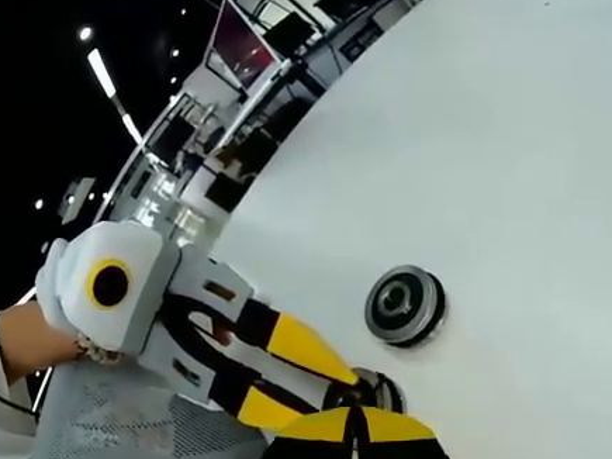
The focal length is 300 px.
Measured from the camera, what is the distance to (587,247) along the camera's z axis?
0.292ft

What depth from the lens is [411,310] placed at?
13.0 cm

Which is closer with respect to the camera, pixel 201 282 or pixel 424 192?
pixel 201 282

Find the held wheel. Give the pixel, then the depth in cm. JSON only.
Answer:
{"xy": [384, 390], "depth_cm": 11.8}

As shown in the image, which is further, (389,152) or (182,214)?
(182,214)

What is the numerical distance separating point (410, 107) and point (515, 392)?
0.288m

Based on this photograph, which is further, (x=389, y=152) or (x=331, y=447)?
(x=389, y=152)

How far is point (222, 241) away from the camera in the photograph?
0.527 meters

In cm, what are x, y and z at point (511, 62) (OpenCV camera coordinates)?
(18.6, -17.1, 20.4)

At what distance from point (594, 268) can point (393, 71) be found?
42.1 cm

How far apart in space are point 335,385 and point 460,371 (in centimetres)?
6.3

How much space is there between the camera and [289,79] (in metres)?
0.718

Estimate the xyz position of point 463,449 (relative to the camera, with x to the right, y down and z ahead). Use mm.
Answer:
(62, 91, 85)

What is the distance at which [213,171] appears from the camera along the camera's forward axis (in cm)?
389.5

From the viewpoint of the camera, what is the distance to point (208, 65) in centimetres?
484.7

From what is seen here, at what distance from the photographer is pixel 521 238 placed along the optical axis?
12.1cm

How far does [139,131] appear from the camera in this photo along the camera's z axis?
15.885 ft

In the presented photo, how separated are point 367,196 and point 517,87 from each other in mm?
164
